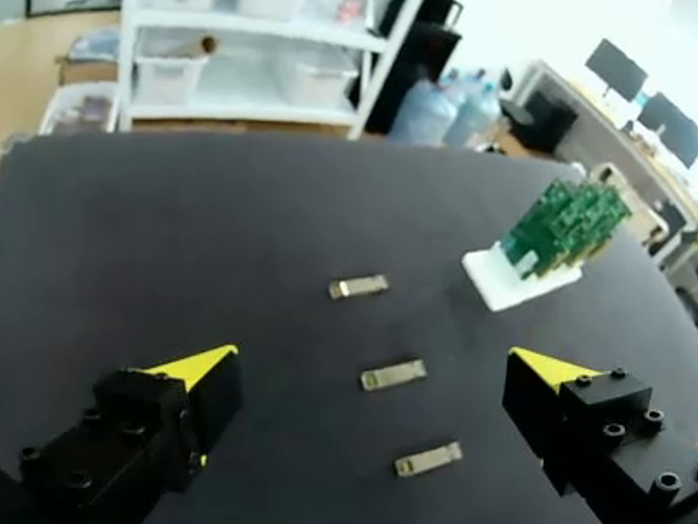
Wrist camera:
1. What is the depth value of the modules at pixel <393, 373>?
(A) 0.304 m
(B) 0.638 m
(A) 0.304 m
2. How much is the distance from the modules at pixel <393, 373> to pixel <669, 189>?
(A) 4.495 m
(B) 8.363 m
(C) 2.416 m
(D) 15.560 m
(C) 2.416 m
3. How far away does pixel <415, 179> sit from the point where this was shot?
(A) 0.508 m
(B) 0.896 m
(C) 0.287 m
(A) 0.508 m
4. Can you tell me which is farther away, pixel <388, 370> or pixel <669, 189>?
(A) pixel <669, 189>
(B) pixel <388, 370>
(A) pixel <669, 189>
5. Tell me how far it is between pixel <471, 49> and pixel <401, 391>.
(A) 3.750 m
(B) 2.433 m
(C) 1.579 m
(B) 2.433 m
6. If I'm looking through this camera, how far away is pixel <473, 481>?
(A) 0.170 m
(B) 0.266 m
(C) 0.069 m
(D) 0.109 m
(B) 0.266 m
